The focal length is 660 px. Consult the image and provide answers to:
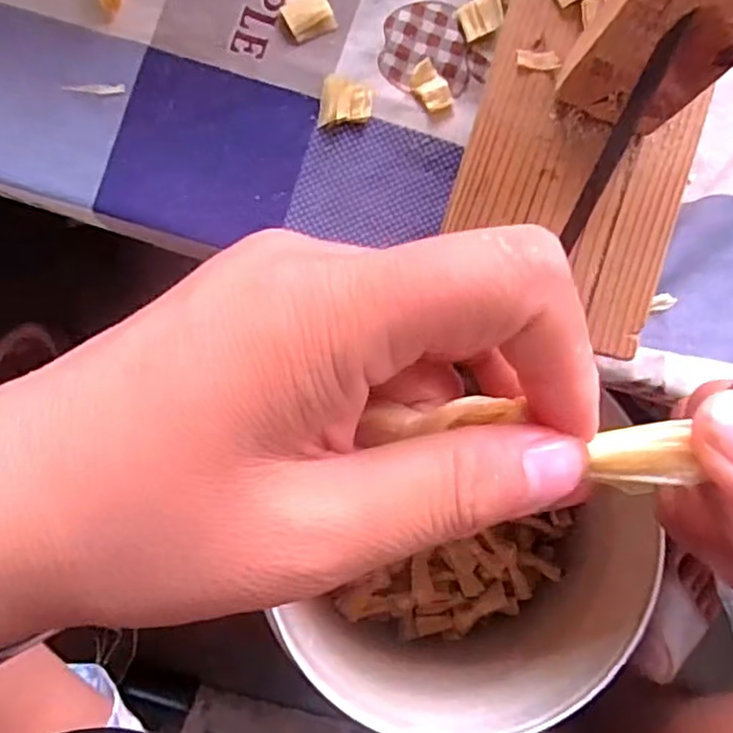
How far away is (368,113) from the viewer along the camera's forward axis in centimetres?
28.8

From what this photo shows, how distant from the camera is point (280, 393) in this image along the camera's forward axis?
0.11m

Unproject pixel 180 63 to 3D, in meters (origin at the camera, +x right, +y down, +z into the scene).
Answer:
(-0.080, -0.130, 0.286)

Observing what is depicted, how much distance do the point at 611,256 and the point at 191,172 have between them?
0.584ft

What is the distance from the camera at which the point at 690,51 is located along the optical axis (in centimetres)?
20.6

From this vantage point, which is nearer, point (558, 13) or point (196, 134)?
point (558, 13)

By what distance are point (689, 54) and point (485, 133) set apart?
7.6 centimetres

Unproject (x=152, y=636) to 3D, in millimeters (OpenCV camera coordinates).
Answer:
(-203, 257, 631)

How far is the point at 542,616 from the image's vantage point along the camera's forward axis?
0.51 meters

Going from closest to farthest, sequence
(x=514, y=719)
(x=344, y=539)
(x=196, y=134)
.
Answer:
(x=344, y=539) < (x=196, y=134) < (x=514, y=719)

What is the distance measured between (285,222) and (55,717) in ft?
0.82

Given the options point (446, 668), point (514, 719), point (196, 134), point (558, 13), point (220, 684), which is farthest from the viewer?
point (220, 684)

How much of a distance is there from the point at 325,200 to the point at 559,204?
3.86 inches

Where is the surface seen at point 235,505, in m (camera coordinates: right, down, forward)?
(-0.022, 0.024, 0.113)

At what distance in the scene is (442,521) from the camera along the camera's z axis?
123 mm

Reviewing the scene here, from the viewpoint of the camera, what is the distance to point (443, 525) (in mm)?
123

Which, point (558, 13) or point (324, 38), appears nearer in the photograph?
point (558, 13)

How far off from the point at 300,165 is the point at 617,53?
0.13m

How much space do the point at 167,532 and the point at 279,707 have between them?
0.60 meters

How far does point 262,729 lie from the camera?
629 millimetres

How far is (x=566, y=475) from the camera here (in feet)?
0.44

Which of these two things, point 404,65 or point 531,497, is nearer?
point 531,497

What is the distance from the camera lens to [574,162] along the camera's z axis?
260mm
